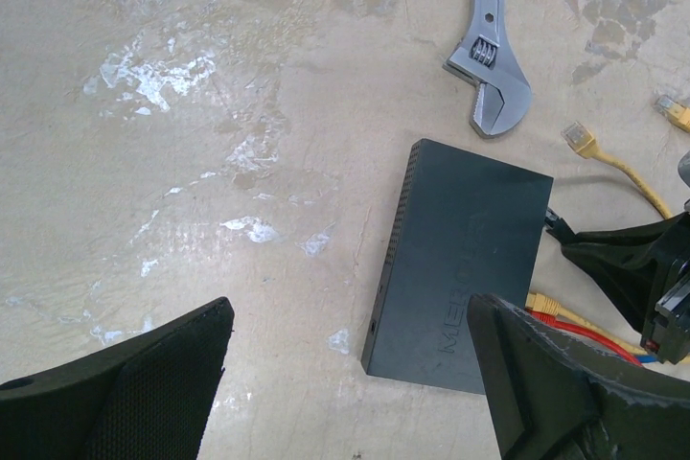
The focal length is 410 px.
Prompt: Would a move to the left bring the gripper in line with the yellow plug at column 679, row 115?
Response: No.

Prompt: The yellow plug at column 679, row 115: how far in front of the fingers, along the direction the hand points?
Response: Looks like 20.9 cm.

